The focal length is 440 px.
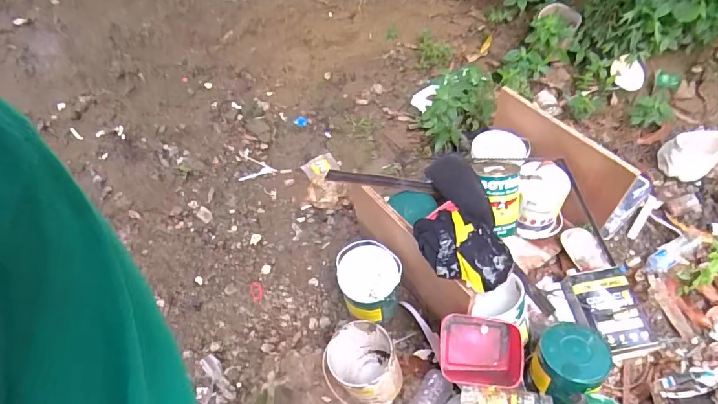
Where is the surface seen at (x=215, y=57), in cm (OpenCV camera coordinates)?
(-75.8, -76.5, 232.4)

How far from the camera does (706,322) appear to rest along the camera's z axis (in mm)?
1300

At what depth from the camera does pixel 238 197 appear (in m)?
1.764

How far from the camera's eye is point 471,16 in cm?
219.4

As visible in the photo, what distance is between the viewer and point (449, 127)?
1662 mm

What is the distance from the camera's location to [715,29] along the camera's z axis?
1.588 meters

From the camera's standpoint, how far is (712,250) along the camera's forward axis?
4.498ft

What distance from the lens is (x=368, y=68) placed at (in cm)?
207.7

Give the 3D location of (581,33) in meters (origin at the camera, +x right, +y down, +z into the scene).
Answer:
(0.911, -0.688, 1.800)

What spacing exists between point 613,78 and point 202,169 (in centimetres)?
171.1

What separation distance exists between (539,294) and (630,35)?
114.6cm

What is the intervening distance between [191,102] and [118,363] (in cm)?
214.6

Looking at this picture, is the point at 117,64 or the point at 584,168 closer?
the point at 584,168

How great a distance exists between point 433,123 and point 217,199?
89.8 centimetres

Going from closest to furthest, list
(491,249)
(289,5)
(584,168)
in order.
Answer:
(491,249), (584,168), (289,5)

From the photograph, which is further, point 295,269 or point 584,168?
point 295,269

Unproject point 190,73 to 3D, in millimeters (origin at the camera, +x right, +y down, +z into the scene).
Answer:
(-885, -675, 2308)

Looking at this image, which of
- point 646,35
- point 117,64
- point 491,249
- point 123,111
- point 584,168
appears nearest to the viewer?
point 491,249

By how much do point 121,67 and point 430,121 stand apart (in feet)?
5.624

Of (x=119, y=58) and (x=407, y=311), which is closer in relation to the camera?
(x=407, y=311)

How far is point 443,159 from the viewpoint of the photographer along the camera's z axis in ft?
4.145

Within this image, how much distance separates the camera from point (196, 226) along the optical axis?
1.676 m

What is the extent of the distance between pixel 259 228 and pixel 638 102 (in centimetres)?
151.2
